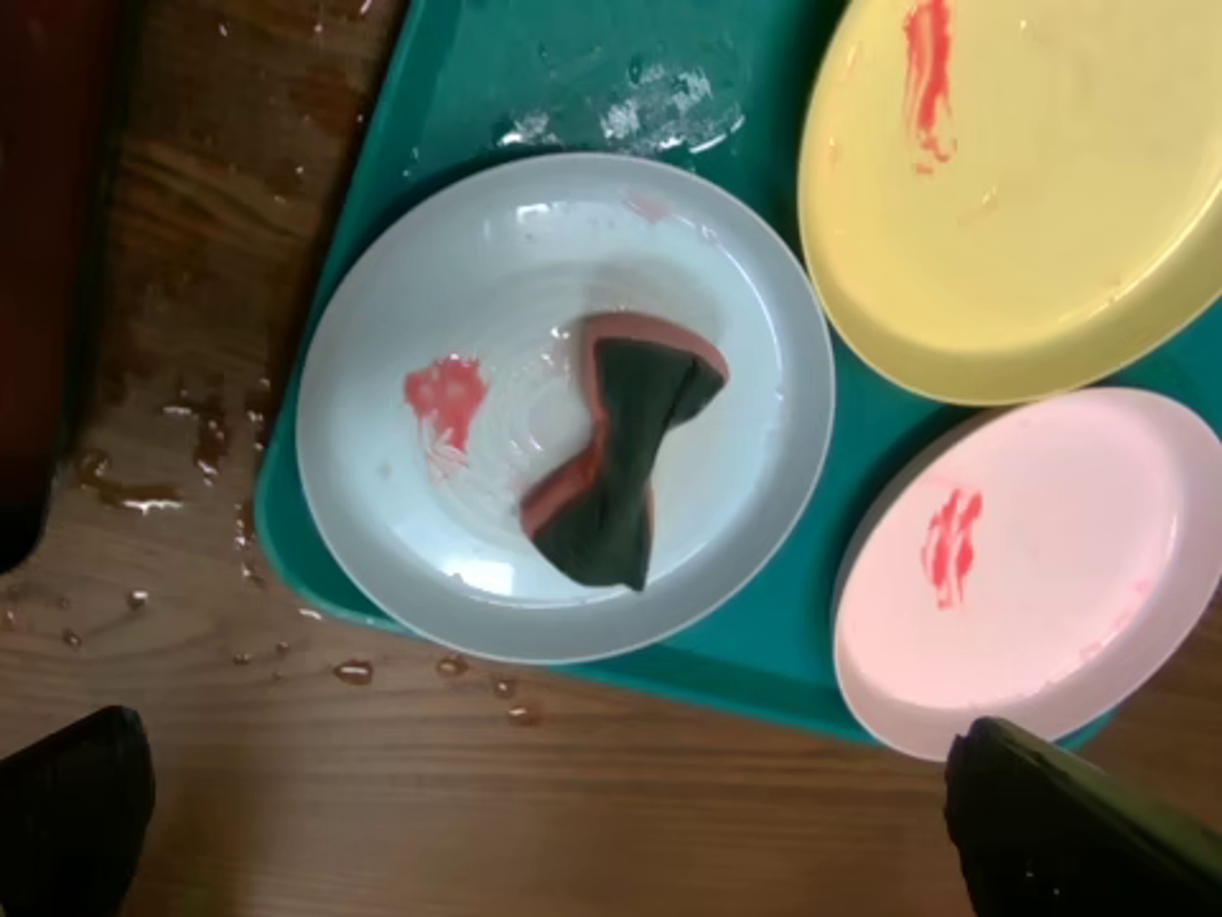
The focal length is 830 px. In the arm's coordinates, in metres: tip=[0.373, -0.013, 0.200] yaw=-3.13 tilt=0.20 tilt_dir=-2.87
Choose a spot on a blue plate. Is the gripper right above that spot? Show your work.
Blue plate: pixel (474, 304)
Where the gripper would land: (435, 328)
Offset right in the image ≈ 0.014 m
Offset up in the image ≈ 0.007 m
Image right, in the arm's axes = (cos(yaw), sin(yaw)) = (cos(-3.13), sin(-3.13)) = (-1.000, -0.012)
Image up, in the arm's axes = (-sin(yaw), cos(yaw)) = (0.012, -1.000)
Move = offset right · image right + offset up · image up = 0.014 · (-1.000, -0.012) + 0.007 · (0.012, -1.000) = (-0.014, -0.007) m
Goal = tip + move = (0.373, -0.013) + (-0.014, -0.007) = (0.359, -0.020) m
Distance to move = √((-0.014)² + (-0.007)²) = 0.016 m
Lined up (within 0.02 m)? 0.016 < 0.02, so yes
